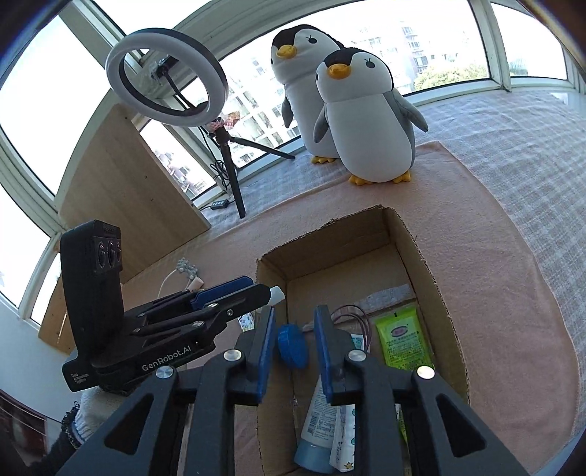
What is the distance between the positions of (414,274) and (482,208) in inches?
5.94

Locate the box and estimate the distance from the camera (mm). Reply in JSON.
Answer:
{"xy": [322, 234], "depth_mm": 256}

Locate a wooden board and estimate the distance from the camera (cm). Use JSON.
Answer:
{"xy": [121, 190], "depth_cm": 45.4}

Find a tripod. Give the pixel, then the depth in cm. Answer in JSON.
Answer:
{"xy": [164, 84], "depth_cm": 30.9}

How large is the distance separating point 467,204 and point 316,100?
11.50 inches

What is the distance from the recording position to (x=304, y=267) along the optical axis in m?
0.29

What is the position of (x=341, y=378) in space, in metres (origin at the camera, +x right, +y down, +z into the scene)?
(0.017, 0.044, 0.070)

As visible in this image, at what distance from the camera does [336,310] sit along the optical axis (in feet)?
0.83

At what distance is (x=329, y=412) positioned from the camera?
162mm

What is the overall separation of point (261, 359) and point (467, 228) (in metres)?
0.28

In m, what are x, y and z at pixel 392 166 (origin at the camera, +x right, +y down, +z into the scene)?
(0.140, -0.127, 0.286)

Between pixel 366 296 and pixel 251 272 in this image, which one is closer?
pixel 366 296

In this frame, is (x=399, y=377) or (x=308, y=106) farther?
(x=308, y=106)

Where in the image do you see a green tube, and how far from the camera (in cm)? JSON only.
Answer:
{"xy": [401, 340], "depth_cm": 19.0}

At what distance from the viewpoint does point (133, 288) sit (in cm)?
63.0

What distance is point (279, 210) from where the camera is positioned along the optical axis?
42.4cm

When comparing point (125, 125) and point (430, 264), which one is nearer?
point (430, 264)

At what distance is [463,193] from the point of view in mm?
245

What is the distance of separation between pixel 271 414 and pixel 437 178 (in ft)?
1.23

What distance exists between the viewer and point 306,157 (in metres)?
0.50

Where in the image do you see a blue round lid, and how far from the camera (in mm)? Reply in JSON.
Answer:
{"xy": [290, 344], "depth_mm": 208}

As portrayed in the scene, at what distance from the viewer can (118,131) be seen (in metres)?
0.35
